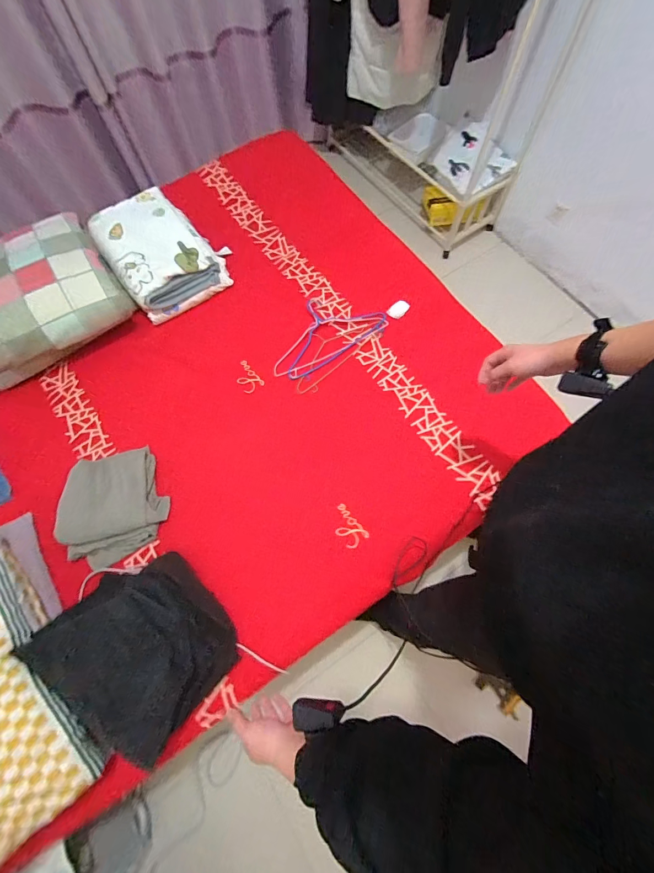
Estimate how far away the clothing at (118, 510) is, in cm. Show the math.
Endpoints: (111, 455), (111, 567)
True span ≈ 33.6 cm
Span in the image = 567 - 455 = 112 px
Focal length ≈ 340 px
Distance = focal length · true span / span in the image = 340 · 33.6 / 112 = 102.0 cm
